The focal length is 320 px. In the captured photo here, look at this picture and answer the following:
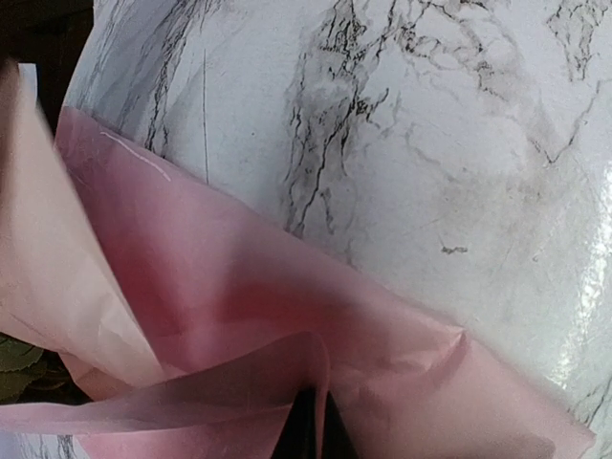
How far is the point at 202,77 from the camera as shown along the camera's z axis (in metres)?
0.150

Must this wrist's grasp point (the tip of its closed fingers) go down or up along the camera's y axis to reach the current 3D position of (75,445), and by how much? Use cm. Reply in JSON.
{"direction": "down", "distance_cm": 14.3}

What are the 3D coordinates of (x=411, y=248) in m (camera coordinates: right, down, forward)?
(0.031, 0.004, 0.096)

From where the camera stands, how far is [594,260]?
69 mm

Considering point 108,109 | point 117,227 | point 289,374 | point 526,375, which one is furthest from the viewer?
point 108,109

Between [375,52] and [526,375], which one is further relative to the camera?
[375,52]

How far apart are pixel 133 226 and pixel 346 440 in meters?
0.143

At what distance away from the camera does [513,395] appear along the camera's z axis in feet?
0.247

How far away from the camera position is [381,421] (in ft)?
0.305

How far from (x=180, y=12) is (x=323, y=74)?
5.70 inches

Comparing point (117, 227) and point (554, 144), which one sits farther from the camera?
point (117, 227)

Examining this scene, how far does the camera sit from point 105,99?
20.6 centimetres

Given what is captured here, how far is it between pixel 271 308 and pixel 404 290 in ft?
0.162

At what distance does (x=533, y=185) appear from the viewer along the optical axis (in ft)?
0.262

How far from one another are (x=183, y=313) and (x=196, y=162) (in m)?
0.070

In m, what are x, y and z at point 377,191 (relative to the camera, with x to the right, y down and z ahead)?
(0.021, -0.014, 0.102)

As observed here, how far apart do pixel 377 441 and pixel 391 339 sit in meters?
0.037

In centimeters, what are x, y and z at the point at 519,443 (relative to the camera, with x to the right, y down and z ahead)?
(6.4, 6.4, 7.1)

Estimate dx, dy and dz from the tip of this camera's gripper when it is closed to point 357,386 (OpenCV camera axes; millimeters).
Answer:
(14, -3, 6)

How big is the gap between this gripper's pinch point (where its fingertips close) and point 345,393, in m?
0.013

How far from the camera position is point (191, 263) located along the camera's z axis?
0.438ft

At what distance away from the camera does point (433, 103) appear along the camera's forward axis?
0.315ft

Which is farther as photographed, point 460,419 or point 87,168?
point 87,168

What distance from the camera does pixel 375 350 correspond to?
3.84 inches

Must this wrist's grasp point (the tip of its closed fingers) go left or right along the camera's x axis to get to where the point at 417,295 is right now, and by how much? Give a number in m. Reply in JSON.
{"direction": "right", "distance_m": 0.031}

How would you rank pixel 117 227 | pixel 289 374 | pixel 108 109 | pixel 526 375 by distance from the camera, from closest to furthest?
1. pixel 526 375
2. pixel 289 374
3. pixel 117 227
4. pixel 108 109

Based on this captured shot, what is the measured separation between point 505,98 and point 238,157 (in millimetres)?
104
